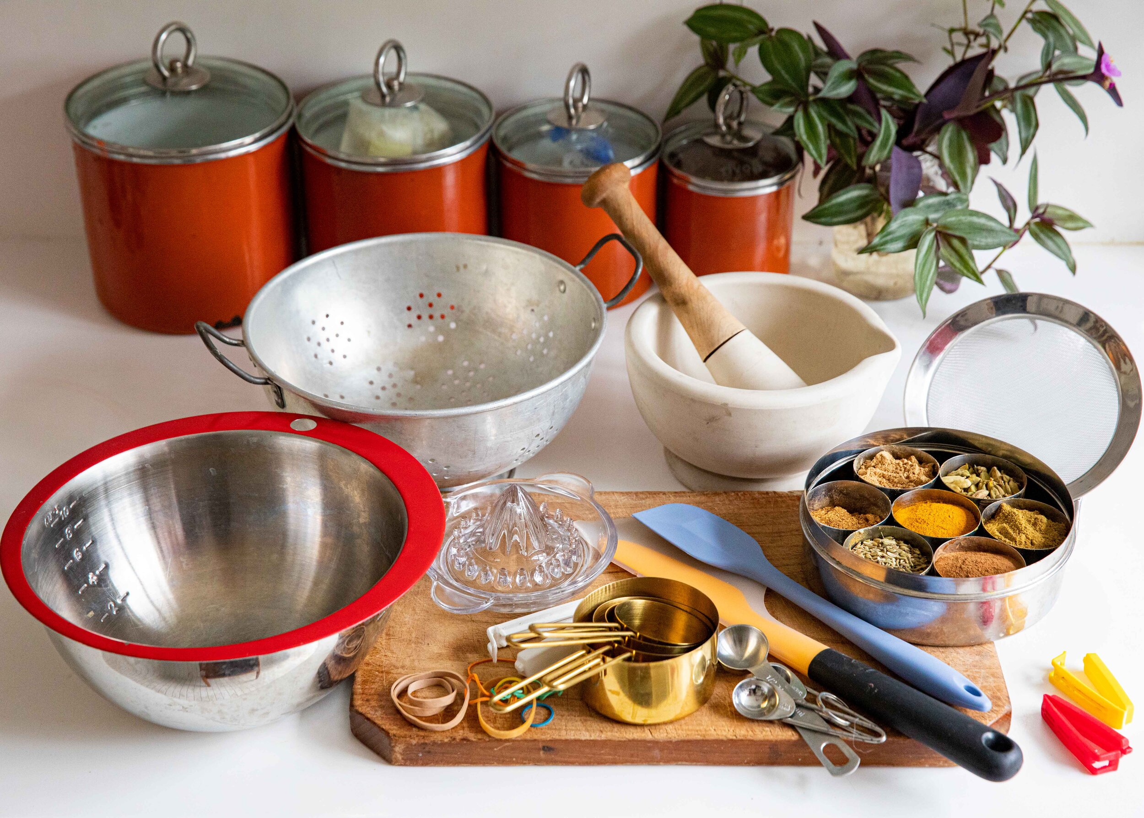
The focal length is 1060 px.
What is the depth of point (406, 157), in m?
1.11
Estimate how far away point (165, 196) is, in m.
1.11
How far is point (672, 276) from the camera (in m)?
0.93
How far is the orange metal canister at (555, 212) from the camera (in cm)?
114.7
